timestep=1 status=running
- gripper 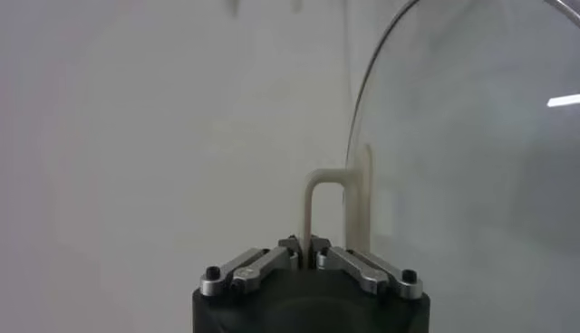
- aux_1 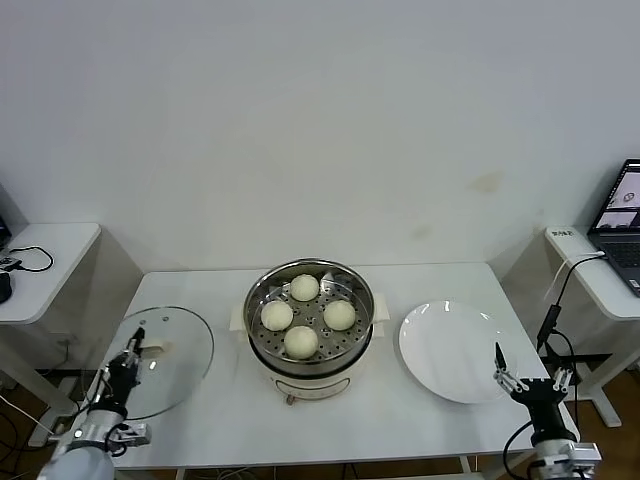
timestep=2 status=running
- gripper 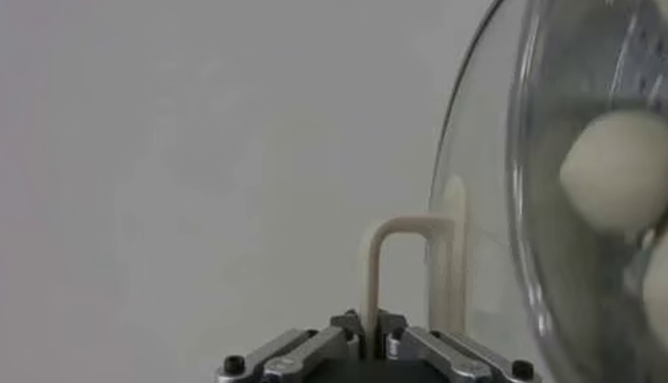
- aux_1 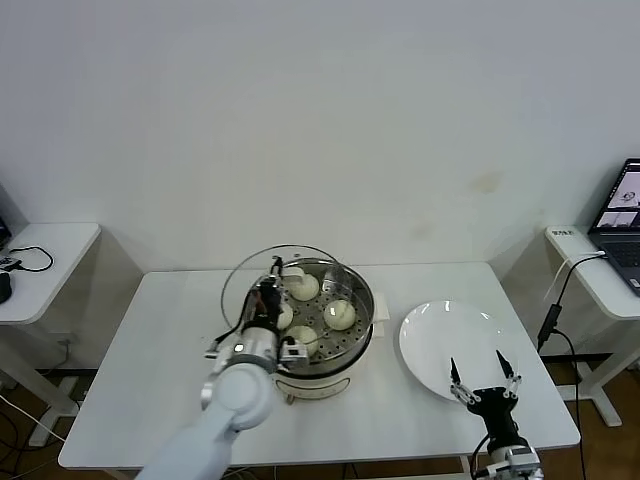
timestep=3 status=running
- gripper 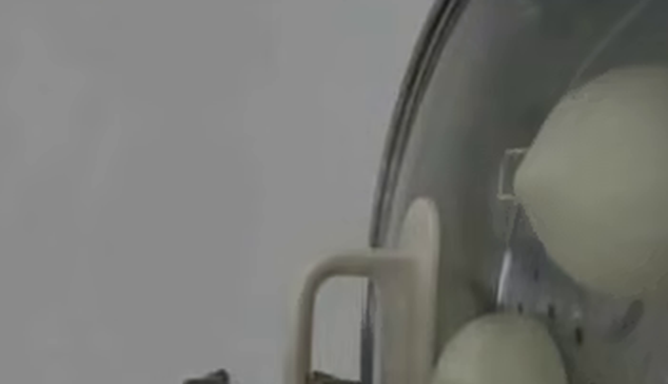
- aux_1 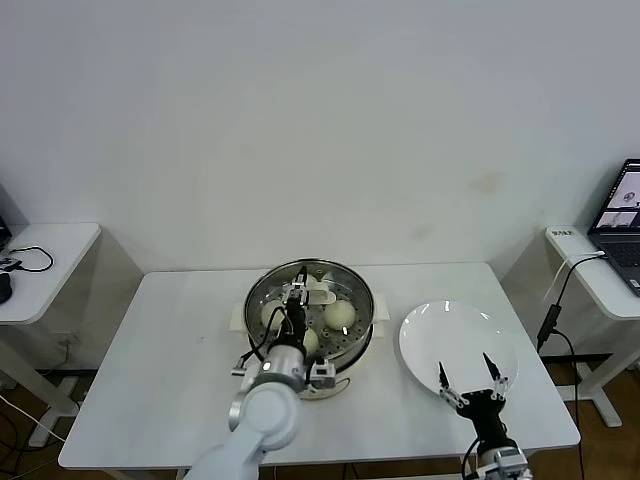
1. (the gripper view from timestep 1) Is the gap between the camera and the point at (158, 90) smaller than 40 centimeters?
No
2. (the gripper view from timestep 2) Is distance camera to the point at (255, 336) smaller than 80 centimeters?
Yes
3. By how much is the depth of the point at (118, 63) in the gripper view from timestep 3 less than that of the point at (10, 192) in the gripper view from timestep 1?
9.2 centimeters
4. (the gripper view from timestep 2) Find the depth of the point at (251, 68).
Approx. 53.7 centimeters
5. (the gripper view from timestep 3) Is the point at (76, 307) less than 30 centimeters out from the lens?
No
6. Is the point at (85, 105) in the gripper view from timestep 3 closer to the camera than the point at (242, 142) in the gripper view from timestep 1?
Yes
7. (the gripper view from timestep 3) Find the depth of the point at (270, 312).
Approx. 52.6 centimeters
